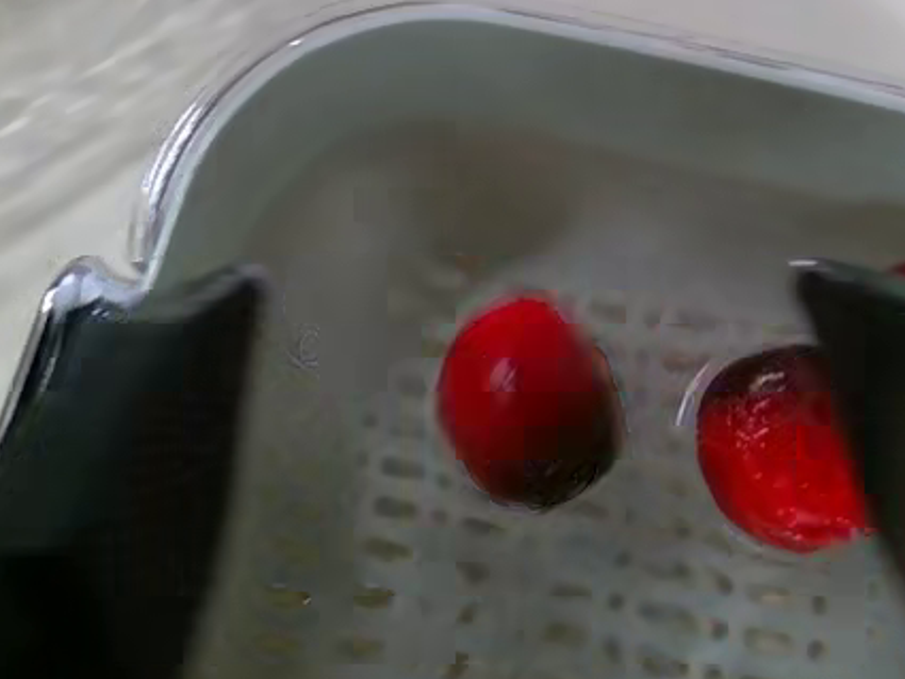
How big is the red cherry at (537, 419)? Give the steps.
True span ≈ 3.0 cm
Edge pixels: (474, 320), (582, 489)
Span in pixels = √((582 - 474)² + (489 - 320)²) = 201 px
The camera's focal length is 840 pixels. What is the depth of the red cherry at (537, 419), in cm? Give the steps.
Depth = focal length × true span / span in pixels = 840 × 3.0 / 201 = 12.5 cm
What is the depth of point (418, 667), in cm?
14.3
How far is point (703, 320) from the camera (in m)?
0.157
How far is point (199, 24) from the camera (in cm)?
19.7
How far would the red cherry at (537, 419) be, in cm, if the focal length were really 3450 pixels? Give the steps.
Depth = focal length × true span / span in pixels = 3450 × 3.0 / 201 = 51.5 cm
